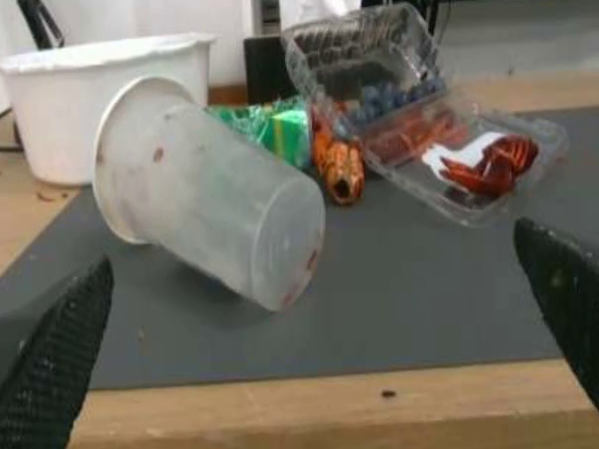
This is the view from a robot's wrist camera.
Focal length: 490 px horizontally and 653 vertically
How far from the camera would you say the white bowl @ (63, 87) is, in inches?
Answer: Estimated at 16.7 inches.
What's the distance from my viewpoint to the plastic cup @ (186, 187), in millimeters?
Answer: Close to 265 millimeters.
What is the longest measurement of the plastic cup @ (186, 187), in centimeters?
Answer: Approximately 15.2 centimeters.
